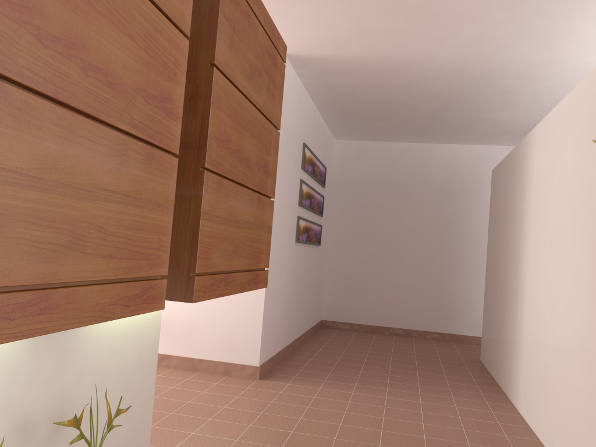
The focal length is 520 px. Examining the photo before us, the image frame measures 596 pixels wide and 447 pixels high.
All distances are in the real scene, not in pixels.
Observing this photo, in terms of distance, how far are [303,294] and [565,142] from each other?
3140 mm

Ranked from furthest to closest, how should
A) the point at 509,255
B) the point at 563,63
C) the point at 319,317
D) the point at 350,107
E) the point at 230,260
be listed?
the point at 319,317, the point at 350,107, the point at 509,255, the point at 563,63, the point at 230,260

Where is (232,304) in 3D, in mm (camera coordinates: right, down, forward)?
(-501, 617, 3948)

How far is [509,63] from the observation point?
12.6 ft

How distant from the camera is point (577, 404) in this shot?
8.00 feet

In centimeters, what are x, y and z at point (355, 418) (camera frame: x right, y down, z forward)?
(35, 119, 314)

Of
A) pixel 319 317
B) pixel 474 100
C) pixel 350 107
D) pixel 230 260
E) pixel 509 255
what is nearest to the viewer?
pixel 230 260

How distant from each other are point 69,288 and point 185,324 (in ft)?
10.2

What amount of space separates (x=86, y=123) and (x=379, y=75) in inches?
142

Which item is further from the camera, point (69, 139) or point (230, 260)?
point (230, 260)

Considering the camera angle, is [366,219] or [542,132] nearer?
[542,132]

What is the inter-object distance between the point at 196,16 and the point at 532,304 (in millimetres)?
2823

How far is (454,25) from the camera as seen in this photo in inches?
129

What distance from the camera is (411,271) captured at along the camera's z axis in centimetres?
661

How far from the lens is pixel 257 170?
2218 millimetres

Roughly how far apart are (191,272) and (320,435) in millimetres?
1596

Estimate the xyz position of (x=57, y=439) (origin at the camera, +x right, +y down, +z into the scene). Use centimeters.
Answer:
(-75, 67, 160)

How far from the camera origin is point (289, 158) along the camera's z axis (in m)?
4.39

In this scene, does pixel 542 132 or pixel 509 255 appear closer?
pixel 542 132

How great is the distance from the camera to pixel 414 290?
6589 mm

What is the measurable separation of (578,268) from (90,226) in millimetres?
2361

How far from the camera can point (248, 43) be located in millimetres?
1984

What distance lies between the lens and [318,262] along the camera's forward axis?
20.5ft
